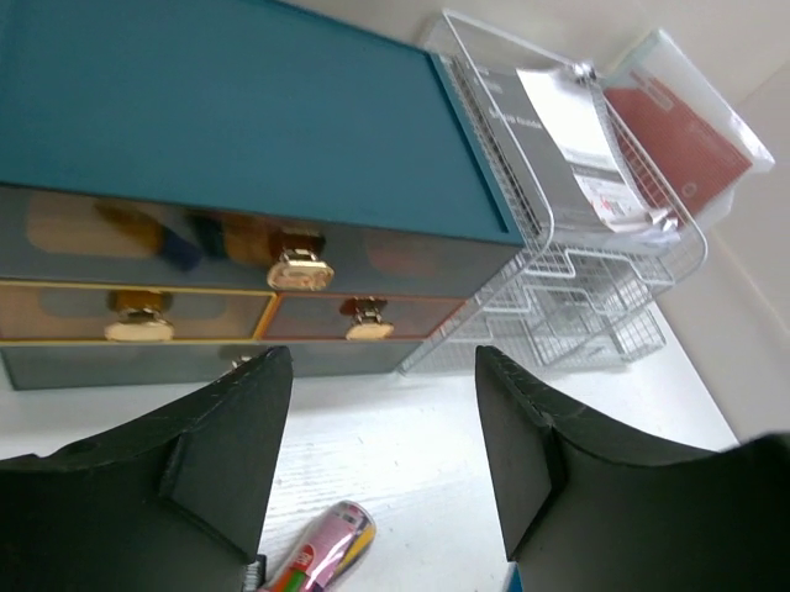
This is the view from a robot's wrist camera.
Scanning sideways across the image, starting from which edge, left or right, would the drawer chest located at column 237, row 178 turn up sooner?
Left
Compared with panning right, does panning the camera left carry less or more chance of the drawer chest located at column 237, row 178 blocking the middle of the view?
More
